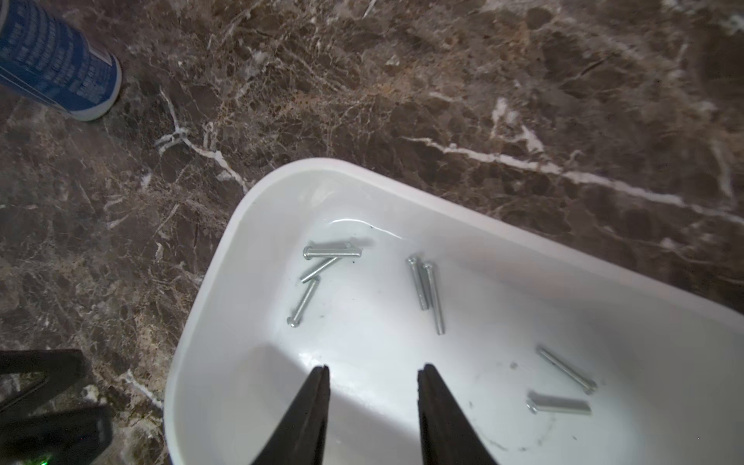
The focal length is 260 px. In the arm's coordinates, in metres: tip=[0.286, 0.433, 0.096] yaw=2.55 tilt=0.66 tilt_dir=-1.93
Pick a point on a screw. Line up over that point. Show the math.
Screw: pixel (293, 320)
Going straight down, the gripper lands at: (391, 338)
Offset right in the image ≈ -0.067 m
Offset up in the image ≈ 0.009 m
Image right, in the arm's axes = (cos(yaw), sin(yaw)) = (cos(2.55), sin(2.55)) = (-0.830, 0.558)
Image up, in the arm's axes = (-sin(yaw), cos(yaw)) = (-0.558, -0.830)
Move = offset right * image right + offset up * image up = -0.067 * (-0.830, 0.558) + 0.009 * (-0.558, -0.830) = (0.051, -0.045) m
New position = tip + move = (0.286, 0.433) + (0.051, -0.045) = (0.337, 0.388) m
Distance to move = sqrt(0.051^2 + (-0.045)^2) = 0.068 m
Lined up already (within 0.02 m)? 0.068 >= 0.02, so no
